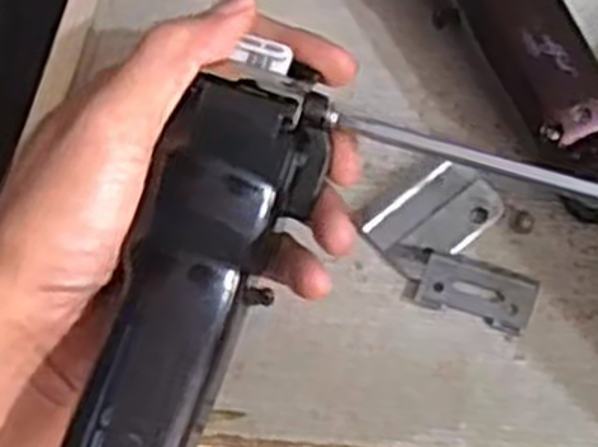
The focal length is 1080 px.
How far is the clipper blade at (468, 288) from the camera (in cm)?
37.8
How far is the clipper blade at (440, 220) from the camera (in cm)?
39.3
